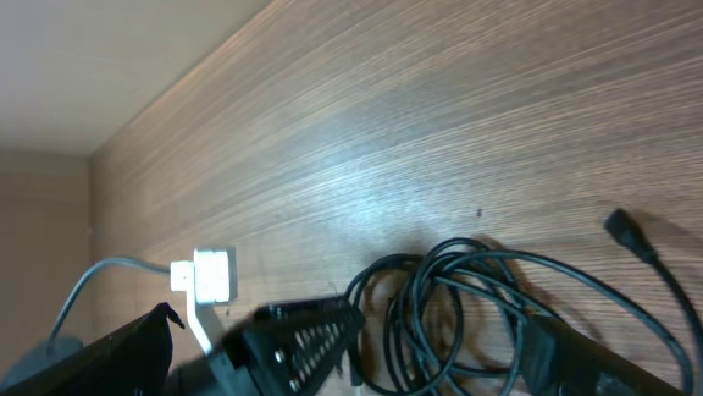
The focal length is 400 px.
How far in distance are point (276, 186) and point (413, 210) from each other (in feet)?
0.628

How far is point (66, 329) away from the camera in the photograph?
0.871 meters

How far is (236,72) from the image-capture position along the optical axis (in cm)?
53.4

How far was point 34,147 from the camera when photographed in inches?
33.60

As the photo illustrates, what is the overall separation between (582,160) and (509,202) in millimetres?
55

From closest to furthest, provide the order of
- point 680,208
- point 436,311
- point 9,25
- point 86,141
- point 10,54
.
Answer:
point 680,208 < point 436,311 < point 9,25 < point 10,54 < point 86,141

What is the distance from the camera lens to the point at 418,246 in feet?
1.113

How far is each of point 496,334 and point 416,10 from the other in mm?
275

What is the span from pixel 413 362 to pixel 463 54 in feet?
0.840

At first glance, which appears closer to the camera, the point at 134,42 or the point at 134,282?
the point at 134,42

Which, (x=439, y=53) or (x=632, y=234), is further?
(x=439, y=53)

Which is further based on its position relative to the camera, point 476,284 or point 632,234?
point 476,284

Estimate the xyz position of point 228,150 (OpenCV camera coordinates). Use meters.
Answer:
(-0.168, -0.065, 0.541)

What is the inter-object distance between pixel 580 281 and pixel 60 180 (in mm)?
1046

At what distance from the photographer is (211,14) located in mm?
502

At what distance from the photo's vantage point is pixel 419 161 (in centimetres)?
34.0

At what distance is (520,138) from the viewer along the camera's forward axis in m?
0.284

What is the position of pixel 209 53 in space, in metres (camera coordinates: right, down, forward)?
(-0.211, -0.215, 0.582)

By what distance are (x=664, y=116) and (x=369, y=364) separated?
11.77 inches

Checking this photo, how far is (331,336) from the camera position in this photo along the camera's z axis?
0.883ft

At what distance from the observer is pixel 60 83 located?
0.621m

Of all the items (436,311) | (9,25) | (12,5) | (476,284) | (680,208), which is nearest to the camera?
(680,208)

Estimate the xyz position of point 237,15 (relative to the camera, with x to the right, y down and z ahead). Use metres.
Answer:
(-0.149, -0.239, 0.510)
